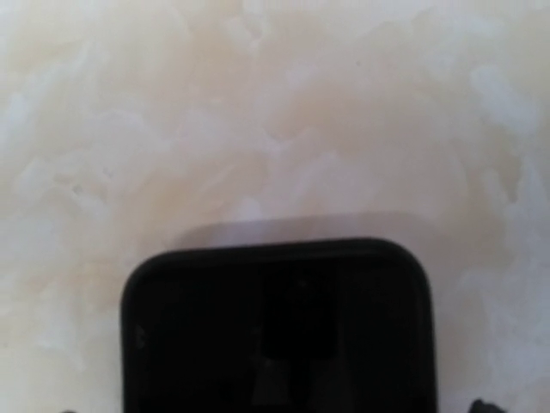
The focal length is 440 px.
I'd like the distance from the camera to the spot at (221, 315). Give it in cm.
10.5 cm
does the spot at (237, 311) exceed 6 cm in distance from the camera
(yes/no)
yes
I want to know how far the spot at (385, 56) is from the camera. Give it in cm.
12.3 cm
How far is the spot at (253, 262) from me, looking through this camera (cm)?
10.7 cm
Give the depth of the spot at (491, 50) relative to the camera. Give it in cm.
12.2 cm
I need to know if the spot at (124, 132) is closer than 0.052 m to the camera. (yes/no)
no
